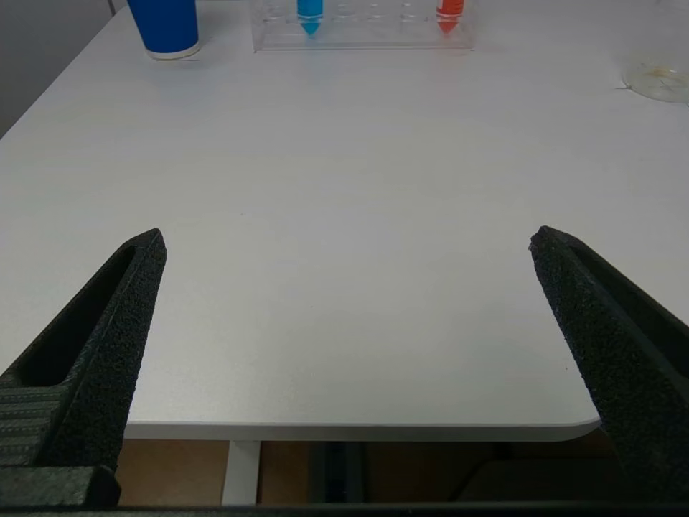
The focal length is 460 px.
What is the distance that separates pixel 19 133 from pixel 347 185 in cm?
31.0

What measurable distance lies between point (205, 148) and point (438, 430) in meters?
0.29

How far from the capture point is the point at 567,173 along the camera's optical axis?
381mm

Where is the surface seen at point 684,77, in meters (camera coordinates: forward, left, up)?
(0.479, -0.339, 0.181)

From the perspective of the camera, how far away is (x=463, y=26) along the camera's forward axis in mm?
532

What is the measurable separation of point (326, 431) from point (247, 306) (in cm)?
9.2

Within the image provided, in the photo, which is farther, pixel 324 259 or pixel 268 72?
pixel 268 72

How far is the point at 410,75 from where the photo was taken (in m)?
0.47

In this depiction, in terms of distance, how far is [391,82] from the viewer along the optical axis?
18.18 inches

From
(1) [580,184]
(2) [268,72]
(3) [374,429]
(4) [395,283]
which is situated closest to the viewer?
(3) [374,429]

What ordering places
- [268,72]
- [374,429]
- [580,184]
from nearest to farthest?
1. [374,429]
2. [580,184]
3. [268,72]

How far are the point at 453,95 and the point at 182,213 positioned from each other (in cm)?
27.8

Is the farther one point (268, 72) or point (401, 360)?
point (268, 72)

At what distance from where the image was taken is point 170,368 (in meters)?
0.26

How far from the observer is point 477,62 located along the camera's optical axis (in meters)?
0.48

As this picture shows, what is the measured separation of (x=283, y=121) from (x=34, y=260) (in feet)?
0.76

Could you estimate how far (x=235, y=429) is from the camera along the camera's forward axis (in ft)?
0.76

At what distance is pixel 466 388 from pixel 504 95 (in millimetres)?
313

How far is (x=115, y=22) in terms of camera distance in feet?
1.77

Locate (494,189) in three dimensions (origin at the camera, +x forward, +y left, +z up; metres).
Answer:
(0.364, -0.115, 0.053)

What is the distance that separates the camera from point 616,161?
1.280 feet

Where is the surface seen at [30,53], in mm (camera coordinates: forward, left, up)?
(711, 509, 332)

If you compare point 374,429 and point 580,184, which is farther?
point 580,184
